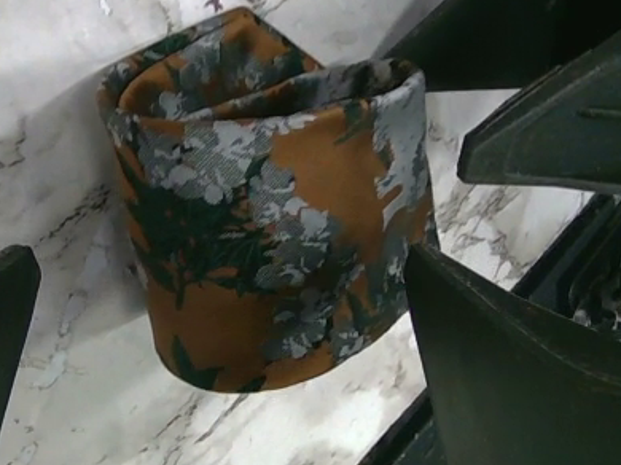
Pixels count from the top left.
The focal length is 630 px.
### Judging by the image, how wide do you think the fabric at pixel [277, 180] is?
8.0 centimetres

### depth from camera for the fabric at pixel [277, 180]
13.8 centimetres

